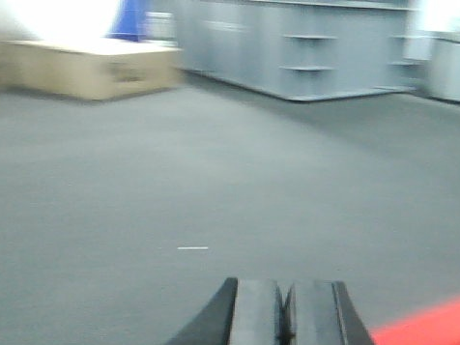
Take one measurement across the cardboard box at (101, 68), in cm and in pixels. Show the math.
True size ~ 35.3 cm
Edges: (3, 71), (176, 67)
Size in the image = sqrt((176 - 3)**2 + (71 - 67)**2) = 173 px
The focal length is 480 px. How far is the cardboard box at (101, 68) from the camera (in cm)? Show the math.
Depth = focal length * true size / size in the image = 480 * 35.3 / 173 = 97.9 cm
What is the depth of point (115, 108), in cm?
89.5
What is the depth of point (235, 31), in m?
1.00
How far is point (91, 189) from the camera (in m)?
0.53
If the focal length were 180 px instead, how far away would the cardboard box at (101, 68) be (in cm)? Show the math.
Depth = focal length * true size / size in the image = 180 * 35.3 / 173 = 36.7 cm
